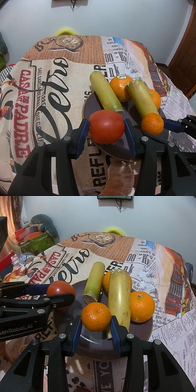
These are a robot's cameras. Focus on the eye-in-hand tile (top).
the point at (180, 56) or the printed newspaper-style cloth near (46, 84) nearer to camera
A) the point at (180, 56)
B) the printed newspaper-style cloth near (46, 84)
B) the printed newspaper-style cloth near (46, 84)
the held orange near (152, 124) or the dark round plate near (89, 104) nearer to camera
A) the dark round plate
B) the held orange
B) the held orange
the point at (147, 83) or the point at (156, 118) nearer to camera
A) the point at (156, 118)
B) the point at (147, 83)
A) the point at (156, 118)
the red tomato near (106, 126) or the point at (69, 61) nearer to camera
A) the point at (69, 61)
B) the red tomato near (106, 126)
B) the red tomato near (106, 126)
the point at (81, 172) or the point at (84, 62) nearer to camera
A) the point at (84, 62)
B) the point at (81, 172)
B) the point at (81, 172)
